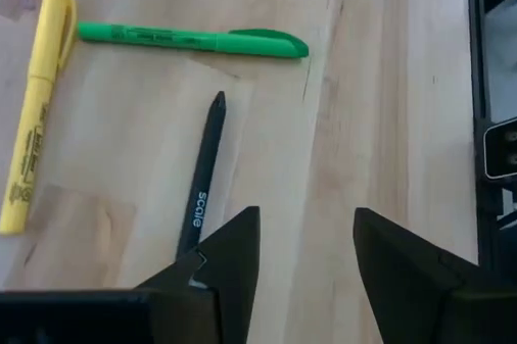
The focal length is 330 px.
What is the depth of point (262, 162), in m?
0.200
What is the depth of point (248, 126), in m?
0.204
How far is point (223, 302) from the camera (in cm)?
6.2
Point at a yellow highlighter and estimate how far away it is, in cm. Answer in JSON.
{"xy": [34, 109], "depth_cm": 15.7}
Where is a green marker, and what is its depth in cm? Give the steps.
Pixel: (193, 41)
Opposite edges: (77, 27), (307, 46)
Size in pixels = √((307 - 77)² + (46 - 27)²) = 231 px
True size ≈ 13.7 cm
Depth = focal length × true size / size in pixels = 330 × 13.7 / 231 = 19.6 cm
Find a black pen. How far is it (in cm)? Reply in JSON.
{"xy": [201, 189], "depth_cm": 17.7}
